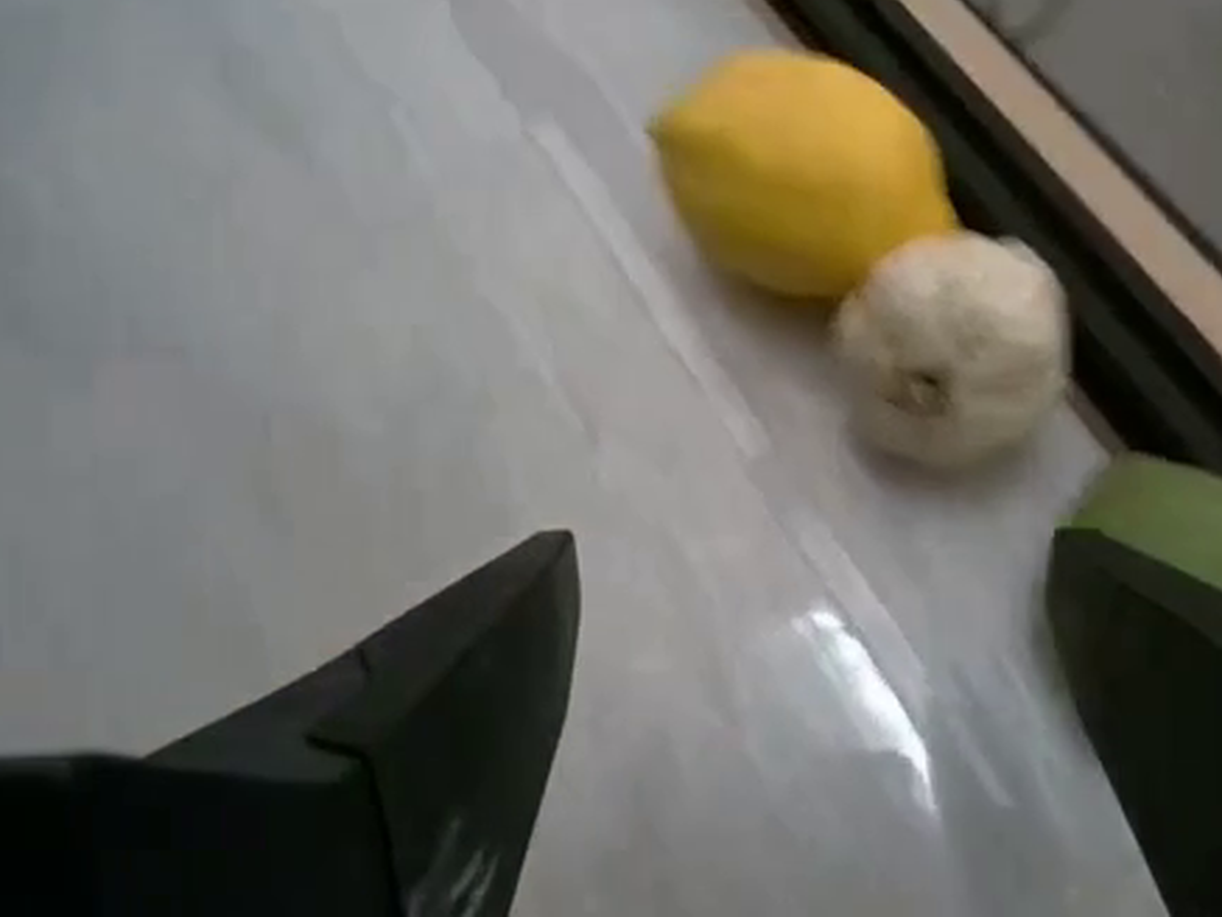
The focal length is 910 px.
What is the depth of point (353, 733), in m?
0.061
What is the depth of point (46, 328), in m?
0.263
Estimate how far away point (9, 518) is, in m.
0.237
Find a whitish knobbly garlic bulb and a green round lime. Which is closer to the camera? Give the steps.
Whitish knobbly garlic bulb: at (957, 350), depth ~ 18.2 cm
Green round lime: at (1209, 552), depth ~ 15.7 cm
Depths: 15.7 < 18.2
Answer: green round lime
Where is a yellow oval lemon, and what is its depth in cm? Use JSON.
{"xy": [803, 169], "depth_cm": 20.0}
